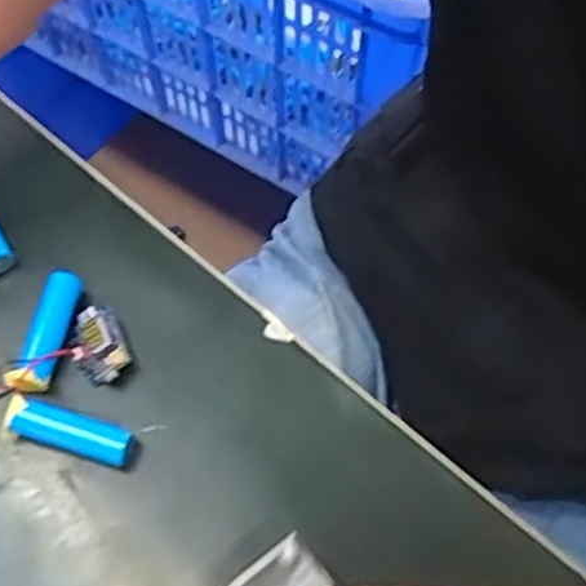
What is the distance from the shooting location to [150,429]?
0.33m

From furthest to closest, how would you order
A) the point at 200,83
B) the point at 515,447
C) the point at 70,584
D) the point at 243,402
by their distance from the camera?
the point at 200,83 > the point at 515,447 > the point at 243,402 > the point at 70,584

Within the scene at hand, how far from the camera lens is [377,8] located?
0.57m

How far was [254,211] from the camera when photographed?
1.15m

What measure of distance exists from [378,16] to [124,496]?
1.359 ft

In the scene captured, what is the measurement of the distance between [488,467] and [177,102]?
54.5 centimetres

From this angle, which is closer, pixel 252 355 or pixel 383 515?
pixel 383 515

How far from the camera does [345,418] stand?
32.6cm

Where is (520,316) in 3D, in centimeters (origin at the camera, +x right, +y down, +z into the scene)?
(12.0, 1.3, 43.4)

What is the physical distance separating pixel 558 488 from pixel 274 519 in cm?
21.3

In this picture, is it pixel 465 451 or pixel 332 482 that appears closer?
pixel 332 482

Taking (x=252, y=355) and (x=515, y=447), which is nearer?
(x=252, y=355)

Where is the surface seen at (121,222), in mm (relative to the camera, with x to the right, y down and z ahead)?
(-80, -33, 371)

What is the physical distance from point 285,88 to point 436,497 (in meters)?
0.50

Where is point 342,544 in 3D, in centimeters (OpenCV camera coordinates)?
(1.8, 9.4, 30.3)

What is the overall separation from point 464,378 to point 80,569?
23.5 cm

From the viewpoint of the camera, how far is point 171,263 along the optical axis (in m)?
0.36

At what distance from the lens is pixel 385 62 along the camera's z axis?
0.62 m

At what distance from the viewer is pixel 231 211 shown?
1.17 meters

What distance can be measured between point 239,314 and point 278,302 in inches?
7.01

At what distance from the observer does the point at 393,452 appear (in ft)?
1.05

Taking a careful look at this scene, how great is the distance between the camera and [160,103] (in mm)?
865

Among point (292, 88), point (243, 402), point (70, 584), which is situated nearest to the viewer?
point (70, 584)
